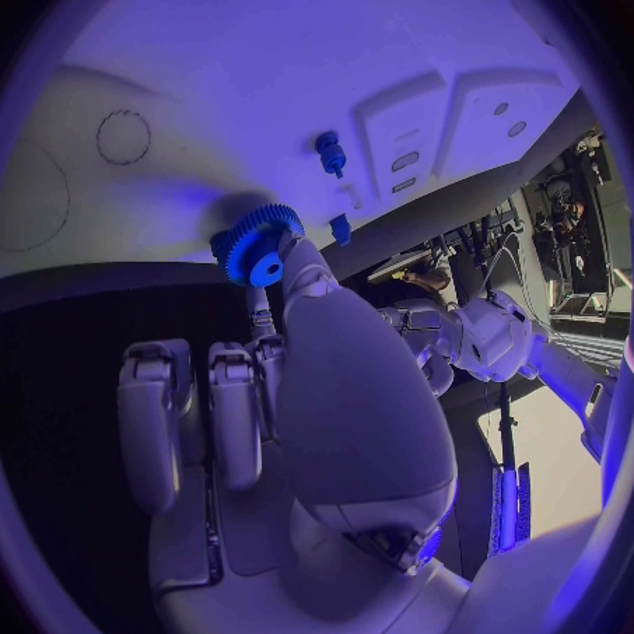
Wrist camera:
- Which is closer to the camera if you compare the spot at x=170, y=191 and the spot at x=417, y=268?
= spot at x=170, y=191
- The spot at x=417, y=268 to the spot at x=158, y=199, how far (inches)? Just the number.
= 67.6
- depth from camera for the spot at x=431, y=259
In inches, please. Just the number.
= 52.9
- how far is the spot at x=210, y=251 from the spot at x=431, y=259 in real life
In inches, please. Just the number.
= 63.1
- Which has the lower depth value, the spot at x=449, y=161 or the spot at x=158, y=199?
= spot at x=158, y=199
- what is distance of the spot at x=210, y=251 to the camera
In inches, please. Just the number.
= 6.0
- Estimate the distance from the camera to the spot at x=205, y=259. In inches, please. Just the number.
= 6.4
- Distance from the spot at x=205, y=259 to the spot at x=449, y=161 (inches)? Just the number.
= 9.6
